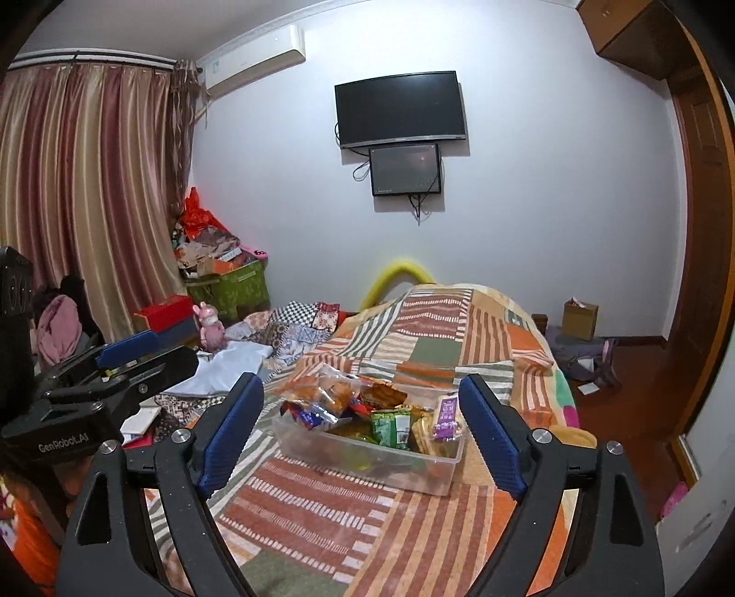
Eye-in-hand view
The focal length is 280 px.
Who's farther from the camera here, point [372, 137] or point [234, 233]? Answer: point [234, 233]
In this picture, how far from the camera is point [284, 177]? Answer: 5.7 ft
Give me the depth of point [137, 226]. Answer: 4.6 ft
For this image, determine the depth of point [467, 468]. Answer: 1.1 ft
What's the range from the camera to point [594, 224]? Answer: 4.0 ft
